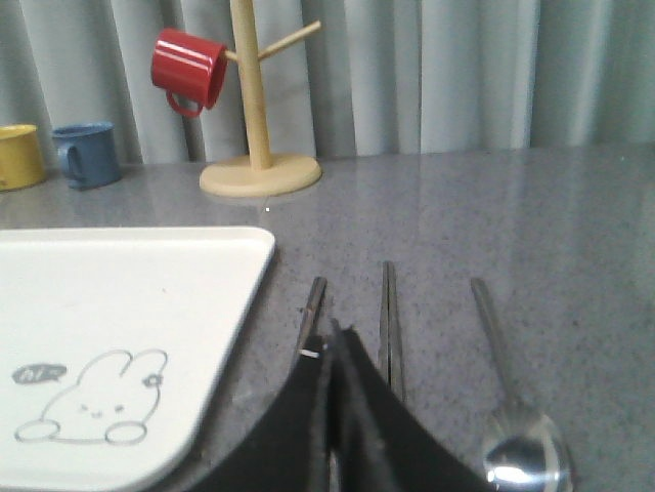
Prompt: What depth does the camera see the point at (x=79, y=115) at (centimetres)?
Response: The camera is 71.6 cm from the point at (x=79, y=115).

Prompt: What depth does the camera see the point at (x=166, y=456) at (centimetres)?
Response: The camera is 23.5 cm from the point at (x=166, y=456).

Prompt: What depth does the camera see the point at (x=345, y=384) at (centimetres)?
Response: The camera is 8.8 cm from the point at (x=345, y=384).

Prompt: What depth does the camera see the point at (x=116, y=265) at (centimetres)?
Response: The camera is 42.2 cm from the point at (x=116, y=265).

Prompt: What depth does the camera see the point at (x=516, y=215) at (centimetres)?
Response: The camera is 47.4 cm from the point at (x=516, y=215).

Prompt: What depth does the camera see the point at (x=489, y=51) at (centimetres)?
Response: The camera is 64.9 cm from the point at (x=489, y=51).

